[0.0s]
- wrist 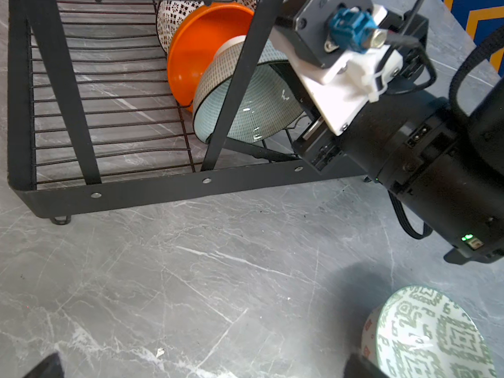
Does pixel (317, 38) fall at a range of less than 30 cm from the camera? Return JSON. {"result": true}
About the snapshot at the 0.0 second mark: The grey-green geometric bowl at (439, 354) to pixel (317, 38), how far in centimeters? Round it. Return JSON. {"result_cm": 31}
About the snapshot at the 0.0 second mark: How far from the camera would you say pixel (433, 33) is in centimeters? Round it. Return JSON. {"result_cm": 62}
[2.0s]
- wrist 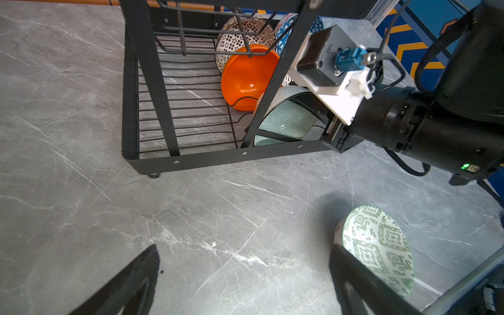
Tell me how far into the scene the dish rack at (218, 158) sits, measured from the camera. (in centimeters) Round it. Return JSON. {"result_cm": 27}
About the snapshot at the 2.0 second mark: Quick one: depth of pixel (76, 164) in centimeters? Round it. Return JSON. {"result_cm": 26}
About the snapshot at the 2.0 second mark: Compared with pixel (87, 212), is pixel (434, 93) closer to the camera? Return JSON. {"result": true}
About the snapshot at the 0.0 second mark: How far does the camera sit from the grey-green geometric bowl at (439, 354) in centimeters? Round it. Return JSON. {"result_cm": 31}
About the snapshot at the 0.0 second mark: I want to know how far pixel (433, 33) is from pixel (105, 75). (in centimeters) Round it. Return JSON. {"result_cm": 60}
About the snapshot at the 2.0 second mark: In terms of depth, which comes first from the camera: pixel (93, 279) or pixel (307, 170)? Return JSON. {"result": "pixel (93, 279)"}
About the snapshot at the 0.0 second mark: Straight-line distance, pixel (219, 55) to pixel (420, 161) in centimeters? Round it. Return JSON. {"result_cm": 16}
